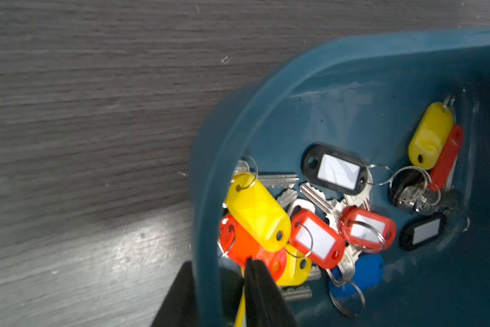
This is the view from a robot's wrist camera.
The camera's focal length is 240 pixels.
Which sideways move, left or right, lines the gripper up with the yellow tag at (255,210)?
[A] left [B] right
[B] right
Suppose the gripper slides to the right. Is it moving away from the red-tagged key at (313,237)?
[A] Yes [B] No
[B] No
